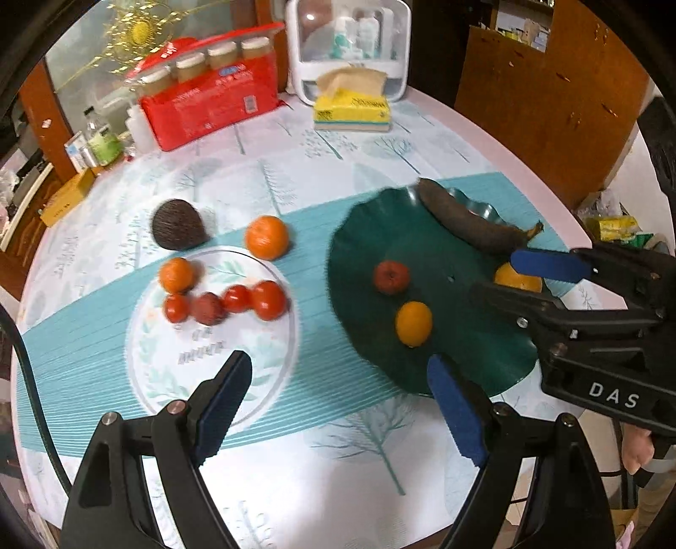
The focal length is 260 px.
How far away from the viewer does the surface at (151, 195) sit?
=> ~34.2 centimeters
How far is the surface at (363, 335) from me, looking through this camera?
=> ~20.3 centimeters
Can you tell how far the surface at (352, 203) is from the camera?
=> ~30.7 centimeters
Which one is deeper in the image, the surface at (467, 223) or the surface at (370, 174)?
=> the surface at (370, 174)
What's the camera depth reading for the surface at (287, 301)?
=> ~24.3 centimeters
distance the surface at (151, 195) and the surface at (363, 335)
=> ~41.4 centimeters
